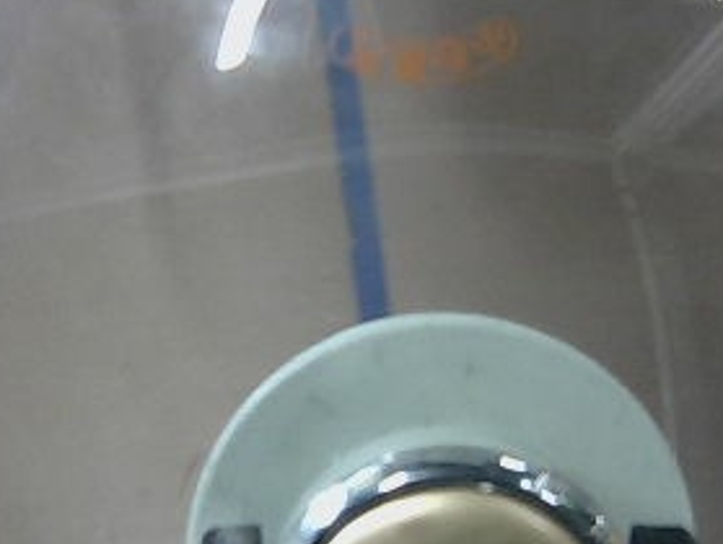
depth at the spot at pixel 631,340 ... 36 cm
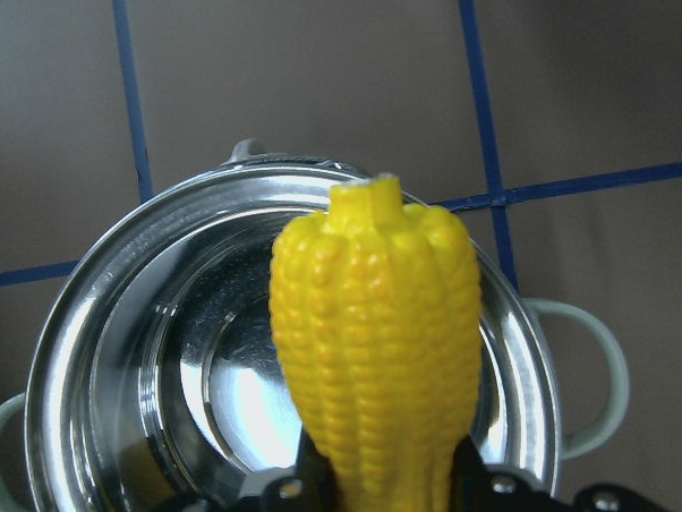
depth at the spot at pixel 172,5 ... 37 cm
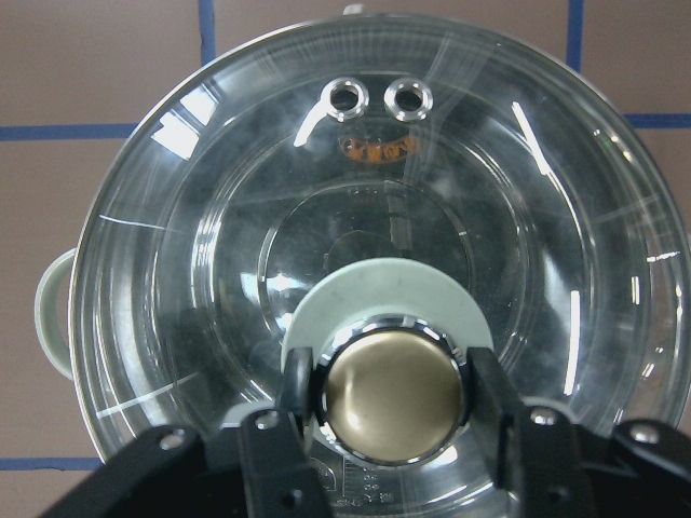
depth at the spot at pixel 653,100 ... 33 cm
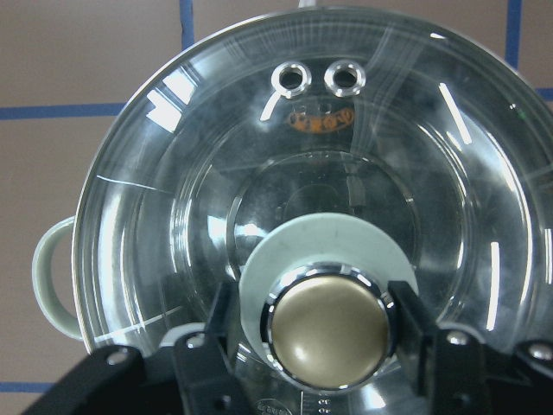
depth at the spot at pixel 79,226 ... 18 cm
